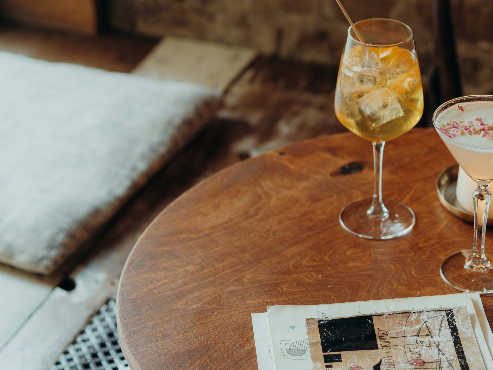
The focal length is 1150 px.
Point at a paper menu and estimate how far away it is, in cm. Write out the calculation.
Position in the image: (303, 359)
Opposite edges: (257, 351), (485, 320)
Span in pixels = sqrt((485 - 257)**2 + (351 - 320)**2) = 230 px
Actual span ~ 18.5 cm
Depth = focal length * actual span / span in pixels = 1150 * 18.5 / 230 = 92.5 cm
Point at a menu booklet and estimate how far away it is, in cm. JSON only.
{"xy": [376, 349], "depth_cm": 91.4}
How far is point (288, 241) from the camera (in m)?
1.044
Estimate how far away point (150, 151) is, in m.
1.466
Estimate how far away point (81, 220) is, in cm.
132.6
